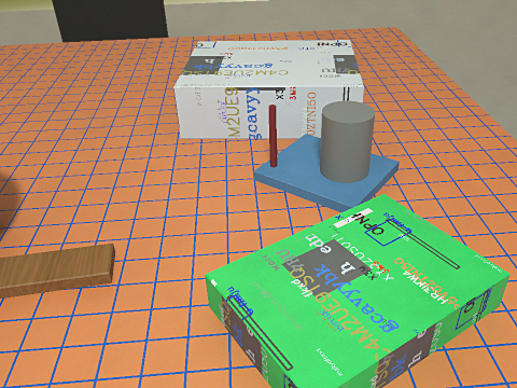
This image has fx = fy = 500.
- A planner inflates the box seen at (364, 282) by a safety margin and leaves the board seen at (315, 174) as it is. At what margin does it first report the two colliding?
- 0.6 inches
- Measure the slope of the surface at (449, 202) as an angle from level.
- 0 degrees
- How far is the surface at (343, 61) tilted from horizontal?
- 0 degrees
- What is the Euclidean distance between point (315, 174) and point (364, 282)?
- 5.3 inches
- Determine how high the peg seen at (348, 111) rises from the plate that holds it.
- 1.9 inches
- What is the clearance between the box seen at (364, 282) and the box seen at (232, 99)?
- 4.7 inches
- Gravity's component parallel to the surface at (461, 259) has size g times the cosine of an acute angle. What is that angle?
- 90 degrees
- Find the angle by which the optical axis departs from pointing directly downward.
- 56 degrees
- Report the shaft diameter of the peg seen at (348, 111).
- 1.5 inches
